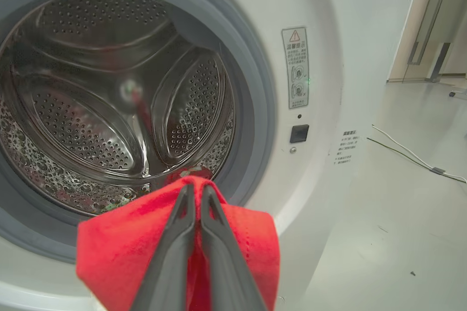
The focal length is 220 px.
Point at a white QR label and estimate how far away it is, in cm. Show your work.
Location: (295, 39)
Opposite edges: (293, 28), (301, 106)
Span in the image = √((301 - 293)² + (106 - 28)²) = 78 px
Physical span ≈ 7.8 cm
Depth = focal length × physical span / span in the image = 220 × 7.8 / 78 = 22.0 cm
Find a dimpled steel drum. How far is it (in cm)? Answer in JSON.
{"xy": [111, 109], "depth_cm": 51.4}
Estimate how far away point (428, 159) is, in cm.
114.3
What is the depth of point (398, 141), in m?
1.324
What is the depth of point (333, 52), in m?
0.209
